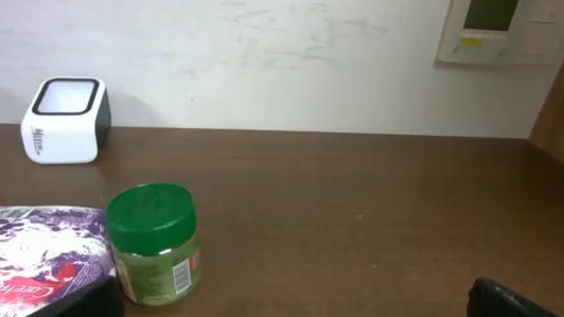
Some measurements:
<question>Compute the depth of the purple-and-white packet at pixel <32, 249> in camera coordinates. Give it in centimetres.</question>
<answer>Approximately 24.9 centimetres.</answer>
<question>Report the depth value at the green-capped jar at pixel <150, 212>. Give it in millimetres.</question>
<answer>Approximately 264 millimetres.</answer>
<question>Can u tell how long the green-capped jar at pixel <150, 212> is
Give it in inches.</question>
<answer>Approximately 3.9 inches.</answer>
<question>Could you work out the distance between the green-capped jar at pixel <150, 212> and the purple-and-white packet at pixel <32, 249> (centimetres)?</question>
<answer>Approximately 8.6 centimetres.</answer>
